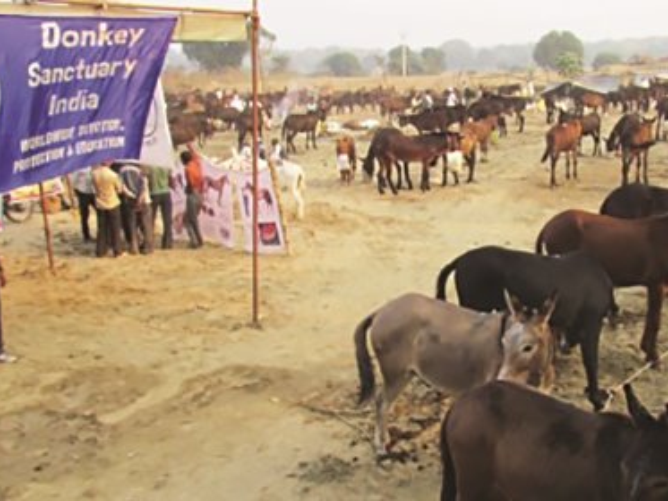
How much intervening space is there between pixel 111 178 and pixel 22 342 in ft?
13.7

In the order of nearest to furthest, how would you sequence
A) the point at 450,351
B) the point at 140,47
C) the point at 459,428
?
the point at 459,428 < the point at 450,351 < the point at 140,47

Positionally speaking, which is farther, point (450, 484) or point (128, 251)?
point (128, 251)

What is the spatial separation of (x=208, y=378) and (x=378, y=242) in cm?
660

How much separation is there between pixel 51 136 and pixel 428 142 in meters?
13.1

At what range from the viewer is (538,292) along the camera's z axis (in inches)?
288

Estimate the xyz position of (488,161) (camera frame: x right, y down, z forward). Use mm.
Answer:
(4620, -2665, 25299)

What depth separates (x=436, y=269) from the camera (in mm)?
12829

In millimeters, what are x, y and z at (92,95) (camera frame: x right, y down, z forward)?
(-2476, -1603, 9202)

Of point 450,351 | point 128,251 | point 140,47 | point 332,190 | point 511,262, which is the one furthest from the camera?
point 332,190

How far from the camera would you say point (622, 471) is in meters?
4.02

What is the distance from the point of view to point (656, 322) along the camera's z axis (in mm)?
8235

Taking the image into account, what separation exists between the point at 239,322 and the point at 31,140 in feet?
10.5

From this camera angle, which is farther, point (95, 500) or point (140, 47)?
point (140, 47)

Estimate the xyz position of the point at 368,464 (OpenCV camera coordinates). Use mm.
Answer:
(265, 1645, 6578)

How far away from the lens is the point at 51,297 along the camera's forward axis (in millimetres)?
11781

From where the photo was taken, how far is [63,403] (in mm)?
8204

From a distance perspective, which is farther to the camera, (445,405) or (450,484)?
(445,405)

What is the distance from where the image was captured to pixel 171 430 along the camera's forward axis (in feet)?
24.7

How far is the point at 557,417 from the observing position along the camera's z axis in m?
4.36

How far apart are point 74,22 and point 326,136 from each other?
27.0 meters

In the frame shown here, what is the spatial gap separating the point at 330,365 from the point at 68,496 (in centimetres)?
315

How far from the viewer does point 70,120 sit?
29.8 ft
